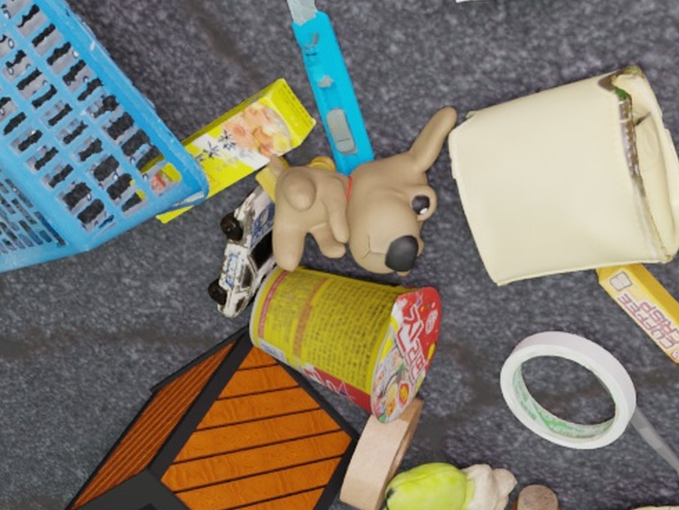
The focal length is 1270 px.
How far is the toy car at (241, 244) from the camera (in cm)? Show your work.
Edge pixels: (259, 186), (232, 318)
Real size ≈ 9.6 cm
Apparent size = √((259 − 232)² + (318 − 186)²) = 135 px
Depth = focal length × real size / apparent size = 1270 × 9.6 / 135 = 90.3 cm
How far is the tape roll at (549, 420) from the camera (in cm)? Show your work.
Edge pixels: (500, 389), (635, 389)
Real size ≈ 9.4 cm
Apparent size = 635 − 500 = 135 px
Depth = focal length × real size / apparent size = 1270 × 9.4 / 135 = 88.4 cm
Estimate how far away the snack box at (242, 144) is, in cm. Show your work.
Edge pixels: (200, 167), (301, 104)
Real size ≈ 8.3 cm
Apparent size = √((301 − 200)² + (167 − 104)²) = 119 px
Depth = focal length × real size / apparent size = 1270 × 8.3 / 119 = 88.6 cm
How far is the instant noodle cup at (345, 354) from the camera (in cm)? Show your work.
Edge pixels: (249, 325), (434, 354)
Real size ≈ 13.3 cm
Apparent size = √((434 − 249)² + (354 − 325)²) = 187 px
Depth = focal length × real size / apparent size = 1270 × 13.3 / 187 = 90.3 cm
